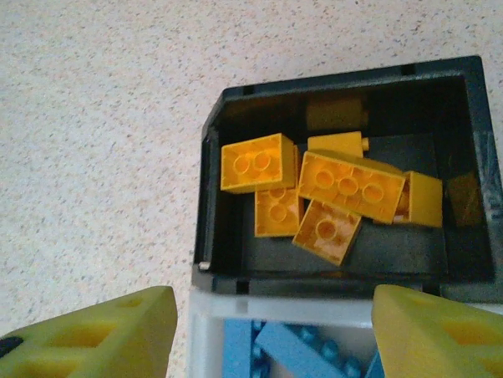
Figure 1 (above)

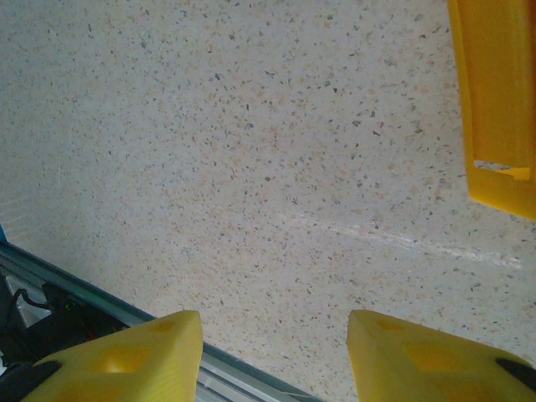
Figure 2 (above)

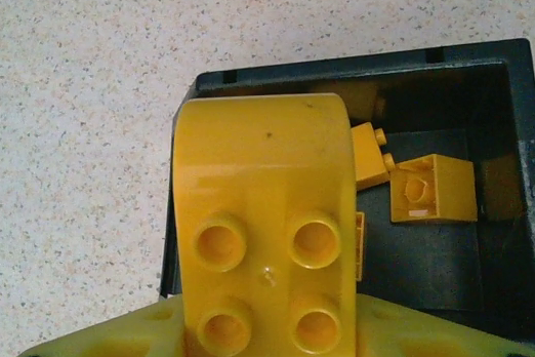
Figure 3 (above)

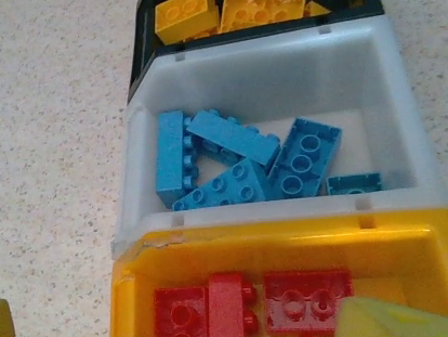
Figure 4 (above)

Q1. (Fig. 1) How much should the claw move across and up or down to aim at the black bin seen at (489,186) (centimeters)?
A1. The lateral and vertical move bringing the gripper in line with the black bin seen at (489,186) is 10 cm right and 0 cm up.

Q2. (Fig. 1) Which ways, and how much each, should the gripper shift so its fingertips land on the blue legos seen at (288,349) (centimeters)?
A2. Seen from the gripper's frame, the fingertips reach the blue legos seen at (288,349) by moving 1 cm right, 10 cm down and 6 cm forward.

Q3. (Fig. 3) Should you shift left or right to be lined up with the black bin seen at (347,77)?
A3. In the photo, the black bin seen at (347,77) is found to the right of the gripper.

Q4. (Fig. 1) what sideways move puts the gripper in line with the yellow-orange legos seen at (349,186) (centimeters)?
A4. The left/right displacement of the yellow-orange legos seen at (349,186) relative to the tool tip is 5 cm right.

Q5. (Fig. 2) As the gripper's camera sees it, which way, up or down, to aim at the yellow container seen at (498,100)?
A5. From the wrist cam's viewpoint, getting the tool on the yellow container seen at (498,100) means going up.

